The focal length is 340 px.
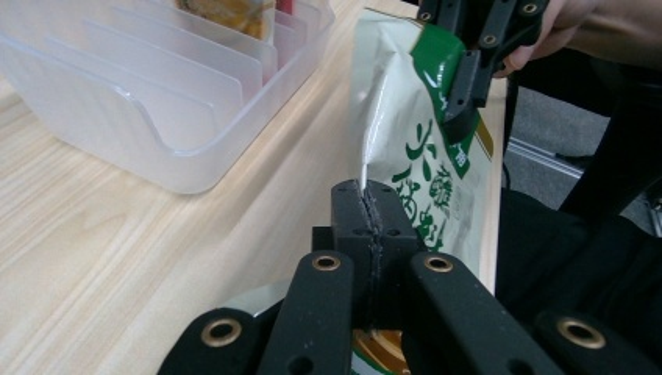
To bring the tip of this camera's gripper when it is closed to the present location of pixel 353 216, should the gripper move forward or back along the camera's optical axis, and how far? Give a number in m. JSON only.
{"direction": "back", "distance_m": 0.024}

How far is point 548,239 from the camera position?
344 mm

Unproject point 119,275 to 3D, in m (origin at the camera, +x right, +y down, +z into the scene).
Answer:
(-0.119, 0.049, 0.188)

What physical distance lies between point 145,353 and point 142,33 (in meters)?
0.216

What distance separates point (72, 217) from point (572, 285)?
40.0 centimetres

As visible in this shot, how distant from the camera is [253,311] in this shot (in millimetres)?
66

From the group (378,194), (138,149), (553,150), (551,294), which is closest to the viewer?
(378,194)

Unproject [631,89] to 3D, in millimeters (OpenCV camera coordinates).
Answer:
(291, -95, 326)

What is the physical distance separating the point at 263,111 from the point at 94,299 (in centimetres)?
15.4

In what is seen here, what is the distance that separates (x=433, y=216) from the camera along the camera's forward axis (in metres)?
0.161

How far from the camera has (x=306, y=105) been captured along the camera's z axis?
12.05 inches

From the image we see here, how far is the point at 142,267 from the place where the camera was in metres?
0.193

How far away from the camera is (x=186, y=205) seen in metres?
0.223

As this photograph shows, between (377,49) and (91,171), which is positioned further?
(91,171)

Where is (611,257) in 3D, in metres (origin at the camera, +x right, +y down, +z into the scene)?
(0.275, 0.068, 0.330)

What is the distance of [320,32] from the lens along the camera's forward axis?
0.968 ft

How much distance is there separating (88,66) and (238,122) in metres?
0.101

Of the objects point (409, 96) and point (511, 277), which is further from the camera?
point (511, 277)

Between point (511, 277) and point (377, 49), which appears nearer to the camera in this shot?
point (377, 49)

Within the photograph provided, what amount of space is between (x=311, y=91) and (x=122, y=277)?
0.216 metres

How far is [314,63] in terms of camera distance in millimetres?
327

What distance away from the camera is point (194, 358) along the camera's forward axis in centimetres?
5.1

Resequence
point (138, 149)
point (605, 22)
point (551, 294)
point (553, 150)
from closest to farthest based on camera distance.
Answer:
point (138, 149), point (605, 22), point (551, 294), point (553, 150)

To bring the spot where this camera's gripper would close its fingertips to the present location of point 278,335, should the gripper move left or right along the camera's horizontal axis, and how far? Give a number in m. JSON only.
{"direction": "left", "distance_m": 0.018}

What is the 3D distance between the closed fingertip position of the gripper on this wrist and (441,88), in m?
0.079

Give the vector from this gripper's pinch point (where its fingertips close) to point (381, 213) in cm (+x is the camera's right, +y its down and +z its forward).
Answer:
(0.4, -0.1, -2.3)

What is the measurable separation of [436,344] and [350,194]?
0.176 ft
